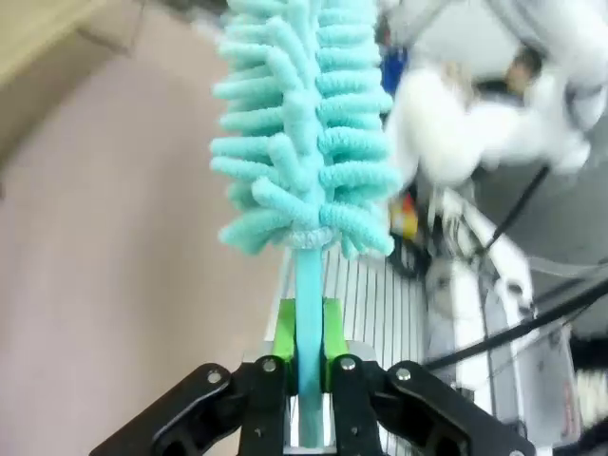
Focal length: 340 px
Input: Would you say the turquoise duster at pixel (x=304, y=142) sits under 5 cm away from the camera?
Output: nope
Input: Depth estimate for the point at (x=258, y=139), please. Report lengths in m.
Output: 0.105 m
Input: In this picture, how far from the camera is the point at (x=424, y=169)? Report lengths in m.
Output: 0.632 m
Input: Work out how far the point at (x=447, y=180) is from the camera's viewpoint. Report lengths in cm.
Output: 60.0 cm
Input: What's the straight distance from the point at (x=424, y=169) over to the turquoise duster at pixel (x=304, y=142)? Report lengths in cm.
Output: 58.5 cm
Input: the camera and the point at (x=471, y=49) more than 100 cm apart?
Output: yep
